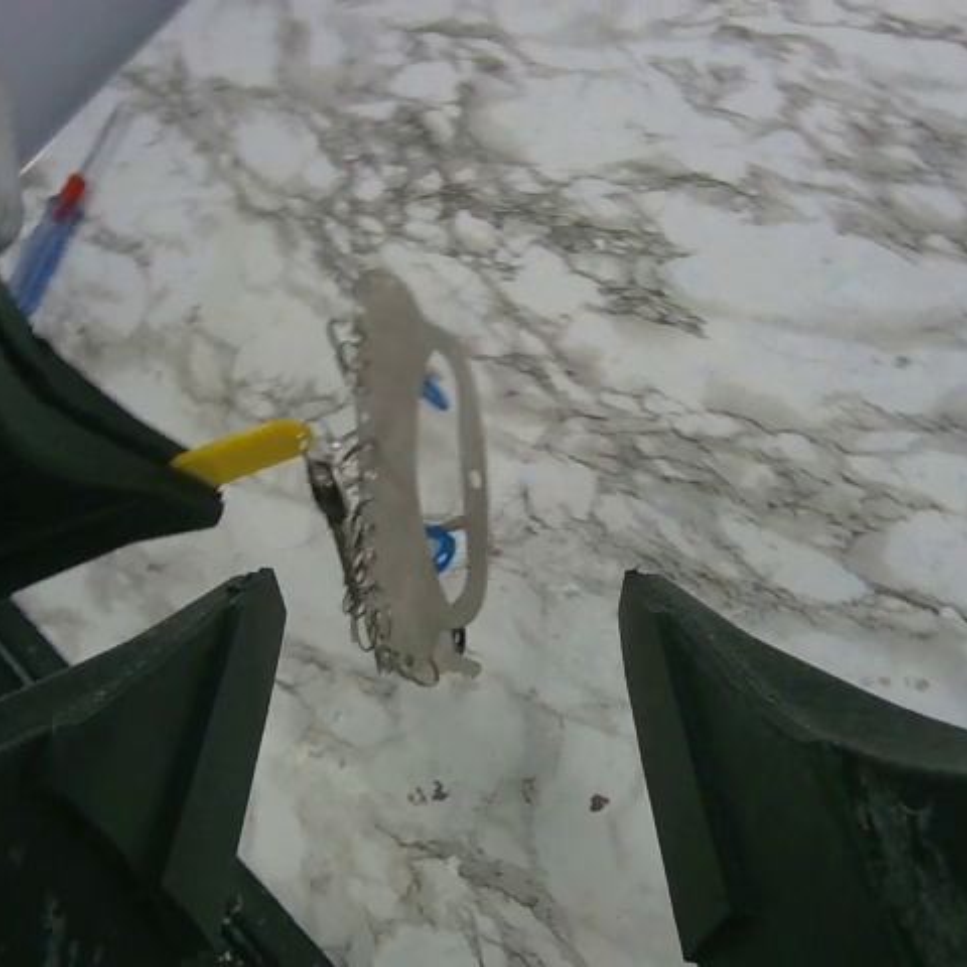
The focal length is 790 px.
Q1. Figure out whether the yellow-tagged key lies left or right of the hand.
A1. left

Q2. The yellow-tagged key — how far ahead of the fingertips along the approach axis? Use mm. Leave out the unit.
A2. 86

